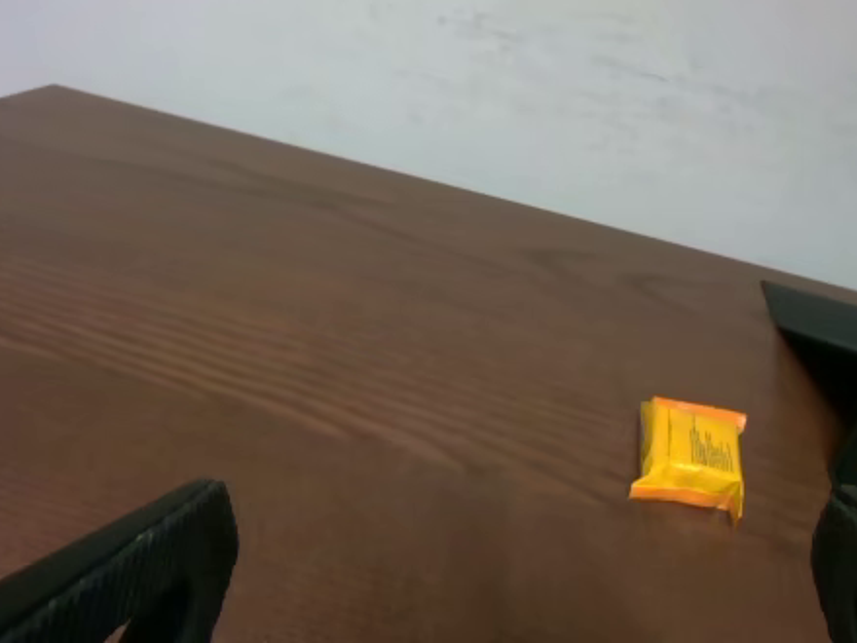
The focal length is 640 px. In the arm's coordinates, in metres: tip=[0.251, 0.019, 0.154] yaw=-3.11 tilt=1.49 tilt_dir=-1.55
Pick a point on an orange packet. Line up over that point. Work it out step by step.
Orange packet: at (692, 456)
Spot straight below the gripper: below the image
Error right in the image ≈ 0.122 m
Error up in the image ≈ 0.174 m
Image right, in the arm's axes = (cos(yaw), sin(yaw)) = (cos(-3.11), sin(-3.11)) = (-1.000, -0.032)
Image up, in the arm's axes = (-sin(yaw), cos(yaw)) = (0.032, -1.000)
Move = error right * image right + error up * image up = 0.122 * (-1.000, -0.032) + 0.174 * (0.032, -1.000) = (-0.116, -0.178) m
Target = tip + move = (0.251, 0.019) + (-0.116, -0.178) = (0.135, -0.159) m
Distance to move = sqrt((-0.116)^2 + (-0.178)^2) = 0.212 m
Already lined up (within 0.02 m)? 0.212 >= 0.02, so no
